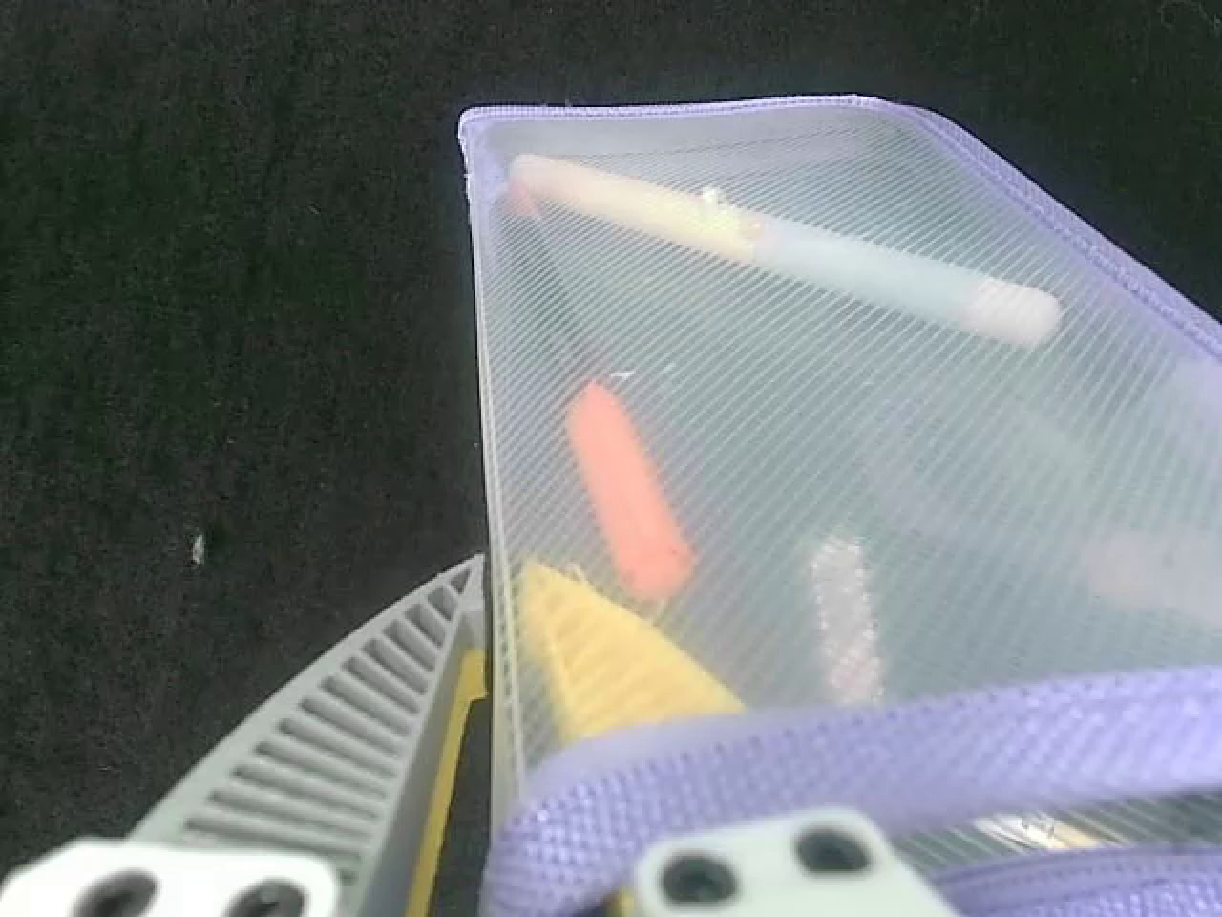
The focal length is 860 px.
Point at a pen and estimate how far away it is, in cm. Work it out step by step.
Location: (783, 249)
Edges: (512, 162), (1056, 326)
Size in the image = √((1056 - 512)² + (326 - 162)²) = 568 px
Actual size ≈ 14.9 cm
Depth = focal length · actual size / size in the image = 860 · 14.9 / 568 = 22.6 cm
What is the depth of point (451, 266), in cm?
31.0
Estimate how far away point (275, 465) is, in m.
0.31
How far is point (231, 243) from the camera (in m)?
0.31
